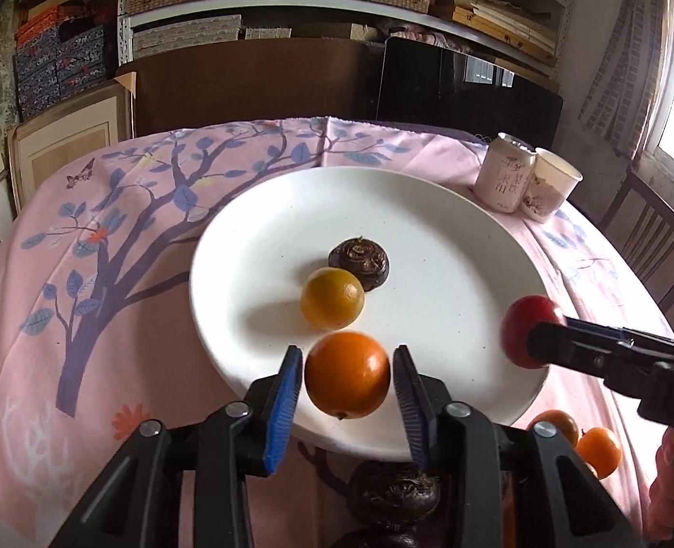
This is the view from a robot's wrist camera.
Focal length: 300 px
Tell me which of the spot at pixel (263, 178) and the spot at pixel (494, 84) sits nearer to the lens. the spot at pixel (263, 178)
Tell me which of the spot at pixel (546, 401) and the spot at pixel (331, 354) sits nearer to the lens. the spot at pixel (331, 354)
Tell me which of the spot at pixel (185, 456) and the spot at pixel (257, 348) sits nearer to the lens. the spot at pixel (185, 456)
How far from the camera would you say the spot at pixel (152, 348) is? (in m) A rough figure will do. 0.16 m
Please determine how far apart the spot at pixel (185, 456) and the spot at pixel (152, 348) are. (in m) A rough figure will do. 0.12 m
